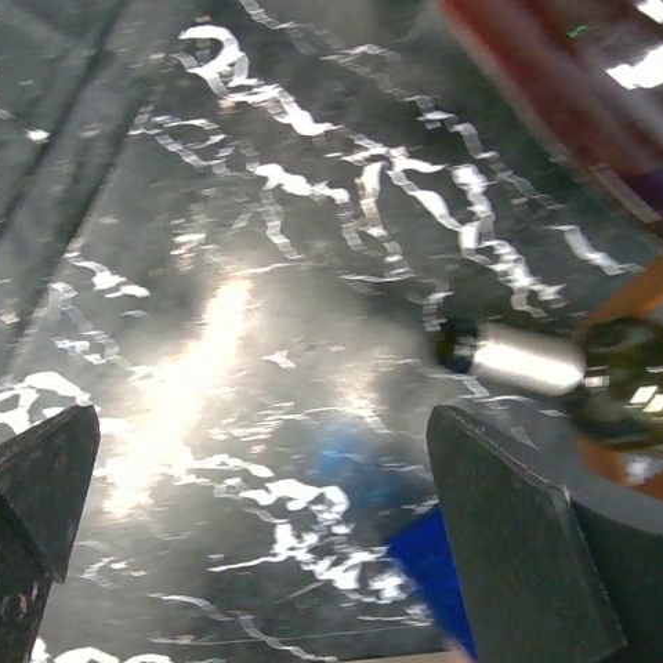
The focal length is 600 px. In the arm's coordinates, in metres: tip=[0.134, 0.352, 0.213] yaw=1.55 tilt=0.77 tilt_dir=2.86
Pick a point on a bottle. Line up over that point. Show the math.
Bottle: pixel (652, 387)
Where the gripper would land: (175, 326)
Gap right in the picture ≈ 0.226 m
Gap up in the picture ≈ -0.026 m
Picture right, in the arm's axes = (cos(yaw), sin(yaw)) = (cos(1.55), sin(1.55)) = (0.021, 1.000)
Picture up, in the arm's axes = (-sin(yaw), cos(yaw)) = (-1.000, 0.021)
Move = gap right × picture right + gap up × picture up = 0.226 × (0.021, 1.000) + (-0.026) × (-1.000, 0.021) = (0.031, 0.225) m
New position = tip + move = (0.134, 0.352) + (0.031, 0.225) = (0.165, 0.577) m
Length of the move = √(0.031² + 0.225²) = 0.227 m
Already lined up (within 0.02 m)? 0.227 ≥ 0.02, so no
